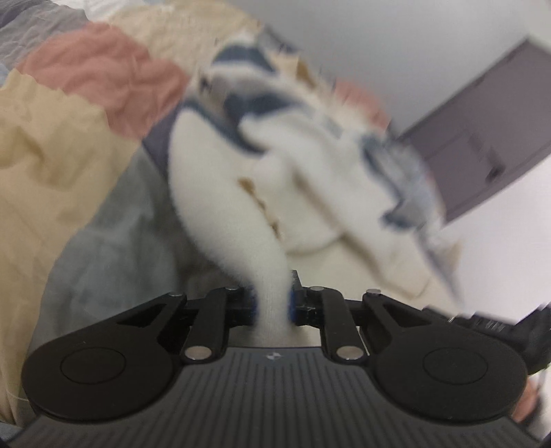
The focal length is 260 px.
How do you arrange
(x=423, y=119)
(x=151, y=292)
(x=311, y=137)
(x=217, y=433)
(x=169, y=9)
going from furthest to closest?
(x=423, y=119) > (x=169, y=9) > (x=311, y=137) > (x=151, y=292) > (x=217, y=433)

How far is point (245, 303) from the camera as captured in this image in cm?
9.8

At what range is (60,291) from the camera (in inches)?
4.49

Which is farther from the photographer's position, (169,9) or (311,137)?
(169,9)

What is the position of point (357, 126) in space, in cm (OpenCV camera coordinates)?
(19.6, -21.6, 57.4)

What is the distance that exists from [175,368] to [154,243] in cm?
16.0

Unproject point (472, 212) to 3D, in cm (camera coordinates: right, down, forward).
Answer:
(103.9, -2.3, 107.9)

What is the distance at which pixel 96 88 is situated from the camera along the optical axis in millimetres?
201

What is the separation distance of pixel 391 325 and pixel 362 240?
0.791ft

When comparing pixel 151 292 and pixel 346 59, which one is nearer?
pixel 151 292

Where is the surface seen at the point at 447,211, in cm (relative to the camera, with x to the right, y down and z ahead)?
(97.1, -3.3, 123.3)

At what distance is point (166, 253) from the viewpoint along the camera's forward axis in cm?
19.9

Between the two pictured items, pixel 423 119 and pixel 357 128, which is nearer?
pixel 357 128

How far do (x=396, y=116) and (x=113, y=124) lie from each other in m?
1.952

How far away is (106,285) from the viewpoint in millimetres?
140

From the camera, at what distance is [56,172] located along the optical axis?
0.468 feet

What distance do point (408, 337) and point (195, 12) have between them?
69.0 cm

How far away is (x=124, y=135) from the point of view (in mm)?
215

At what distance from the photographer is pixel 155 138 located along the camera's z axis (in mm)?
247

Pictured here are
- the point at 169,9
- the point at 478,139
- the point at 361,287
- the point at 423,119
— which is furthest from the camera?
the point at 423,119

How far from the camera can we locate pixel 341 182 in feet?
1.175

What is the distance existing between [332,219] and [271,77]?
244mm

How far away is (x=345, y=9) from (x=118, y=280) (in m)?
1.759
